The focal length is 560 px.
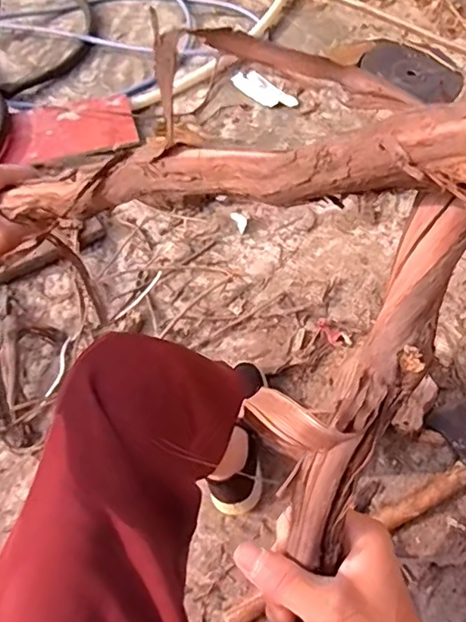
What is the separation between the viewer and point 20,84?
4.894 ft

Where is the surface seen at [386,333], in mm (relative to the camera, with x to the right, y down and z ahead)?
(62, 9, 220)

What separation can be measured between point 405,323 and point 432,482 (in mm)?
715

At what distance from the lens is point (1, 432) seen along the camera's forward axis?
97.5 cm

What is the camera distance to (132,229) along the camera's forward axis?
1.21 m

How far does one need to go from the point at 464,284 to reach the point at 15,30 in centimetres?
138.7

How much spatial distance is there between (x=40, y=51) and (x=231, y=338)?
105.5 cm

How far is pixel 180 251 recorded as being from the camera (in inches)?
46.16

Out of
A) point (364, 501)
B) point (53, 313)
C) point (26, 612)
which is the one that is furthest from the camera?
point (53, 313)

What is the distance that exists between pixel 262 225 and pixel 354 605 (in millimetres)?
966

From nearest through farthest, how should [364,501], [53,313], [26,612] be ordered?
[26,612] < [364,501] < [53,313]

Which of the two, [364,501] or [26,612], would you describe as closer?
[26,612]

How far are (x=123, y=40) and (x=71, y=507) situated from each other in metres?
1.50

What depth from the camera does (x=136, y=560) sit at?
45.8 cm

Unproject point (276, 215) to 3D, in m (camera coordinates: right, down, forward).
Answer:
(0.098, -0.202, 1.195)

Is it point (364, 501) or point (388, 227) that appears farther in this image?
point (388, 227)

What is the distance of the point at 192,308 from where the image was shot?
108.6 centimetres

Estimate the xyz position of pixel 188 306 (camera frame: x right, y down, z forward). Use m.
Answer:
(-0.079, -0.008, 1.089)

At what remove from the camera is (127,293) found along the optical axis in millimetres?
1106

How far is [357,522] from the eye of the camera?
0.30m

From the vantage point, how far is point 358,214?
116.6 centimetres

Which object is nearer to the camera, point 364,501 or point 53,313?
point 364,501

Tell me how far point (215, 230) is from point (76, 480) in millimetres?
797
